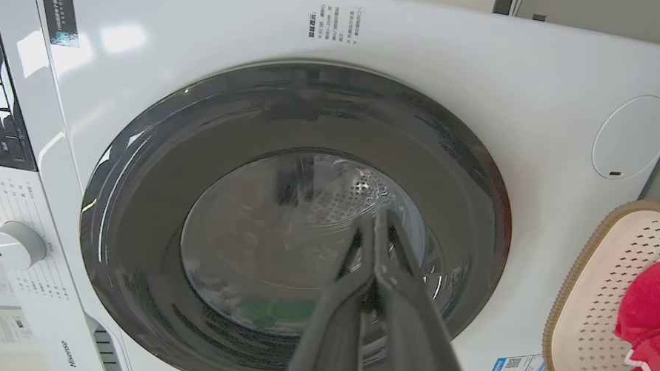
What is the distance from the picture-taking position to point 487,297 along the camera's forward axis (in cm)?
47.2

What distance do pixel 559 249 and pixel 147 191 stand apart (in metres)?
0.53

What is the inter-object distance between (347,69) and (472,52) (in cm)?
13.6

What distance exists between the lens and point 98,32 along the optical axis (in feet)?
1.14

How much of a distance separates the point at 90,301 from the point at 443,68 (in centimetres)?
52.0

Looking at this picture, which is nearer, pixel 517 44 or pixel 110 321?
pixel 517 44

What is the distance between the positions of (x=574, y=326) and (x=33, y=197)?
66.4 cm

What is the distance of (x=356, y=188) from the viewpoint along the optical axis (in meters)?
0.45

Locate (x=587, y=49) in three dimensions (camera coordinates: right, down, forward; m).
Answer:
(0.276, -0.148, 0.359)

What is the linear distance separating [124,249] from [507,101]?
451 millimetres

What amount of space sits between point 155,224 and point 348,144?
0.23 metres

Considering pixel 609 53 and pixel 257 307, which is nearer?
pixel 609 53

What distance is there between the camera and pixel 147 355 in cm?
55.2

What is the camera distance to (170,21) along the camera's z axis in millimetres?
344

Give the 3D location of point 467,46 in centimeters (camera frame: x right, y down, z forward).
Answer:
(14.0, -14.2, 35.6)

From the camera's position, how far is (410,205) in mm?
452

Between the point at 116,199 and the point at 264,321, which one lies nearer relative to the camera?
the point at 116,199

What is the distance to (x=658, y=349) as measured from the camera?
350 mm

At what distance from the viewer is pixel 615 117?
0.40 meters

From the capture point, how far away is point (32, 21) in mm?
346

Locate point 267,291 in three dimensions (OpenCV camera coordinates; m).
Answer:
(-0.087, 0.148, 0.519)
